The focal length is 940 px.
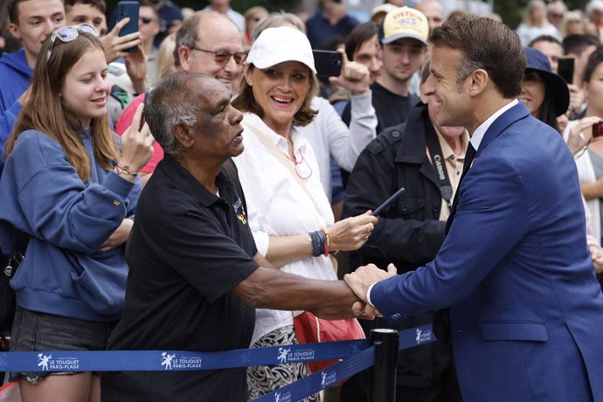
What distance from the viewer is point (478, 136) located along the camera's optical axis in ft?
13.1

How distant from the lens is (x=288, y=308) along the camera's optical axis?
4.00m

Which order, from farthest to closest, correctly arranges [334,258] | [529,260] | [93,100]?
[334,258] → [93,100] → [529,260]

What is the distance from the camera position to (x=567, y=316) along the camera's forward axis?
373cm

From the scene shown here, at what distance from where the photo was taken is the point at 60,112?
4.62m

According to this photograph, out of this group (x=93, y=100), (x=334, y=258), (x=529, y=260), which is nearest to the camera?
(x=529, y=260)

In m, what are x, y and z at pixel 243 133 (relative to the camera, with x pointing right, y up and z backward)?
(-0.30, 0.35, -4.80)

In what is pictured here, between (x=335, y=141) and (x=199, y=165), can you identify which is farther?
(x=335, y=141)

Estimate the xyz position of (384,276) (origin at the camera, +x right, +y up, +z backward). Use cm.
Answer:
(39, -35, -439)

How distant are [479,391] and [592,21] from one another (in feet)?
45.2

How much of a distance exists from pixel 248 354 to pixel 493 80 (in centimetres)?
156

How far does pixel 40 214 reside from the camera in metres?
4.34

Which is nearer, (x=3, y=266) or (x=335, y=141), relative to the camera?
(x=3, y=266)

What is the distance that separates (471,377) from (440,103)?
46.3 inches

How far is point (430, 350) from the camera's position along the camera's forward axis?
5406 mm

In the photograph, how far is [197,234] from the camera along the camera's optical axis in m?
3.69

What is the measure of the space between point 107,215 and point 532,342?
198cm

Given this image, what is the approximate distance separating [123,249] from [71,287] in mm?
407

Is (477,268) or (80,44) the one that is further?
(80,44)

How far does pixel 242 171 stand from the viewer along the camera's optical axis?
470 cm

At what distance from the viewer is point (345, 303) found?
423cm

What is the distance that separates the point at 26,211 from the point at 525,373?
237 cm

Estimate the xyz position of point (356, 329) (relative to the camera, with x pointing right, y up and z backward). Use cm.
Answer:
(29, -68, -494)
